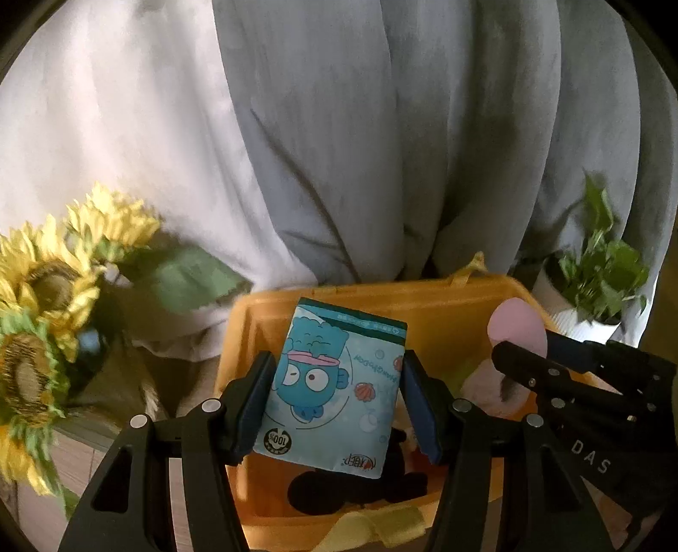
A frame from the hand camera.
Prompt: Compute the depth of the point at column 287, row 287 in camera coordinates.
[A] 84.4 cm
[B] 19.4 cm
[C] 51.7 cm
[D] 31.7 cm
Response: [D]

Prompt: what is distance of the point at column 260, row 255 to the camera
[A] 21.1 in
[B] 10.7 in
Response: [B]

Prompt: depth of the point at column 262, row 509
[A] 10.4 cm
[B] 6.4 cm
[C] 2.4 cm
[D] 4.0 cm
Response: [A]

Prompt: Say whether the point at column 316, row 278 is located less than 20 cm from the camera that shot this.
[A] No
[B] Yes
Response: [A]

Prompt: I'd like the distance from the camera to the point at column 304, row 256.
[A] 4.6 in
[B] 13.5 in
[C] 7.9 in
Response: [B]

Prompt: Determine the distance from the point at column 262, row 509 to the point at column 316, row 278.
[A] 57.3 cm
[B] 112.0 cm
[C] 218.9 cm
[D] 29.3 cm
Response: [D]

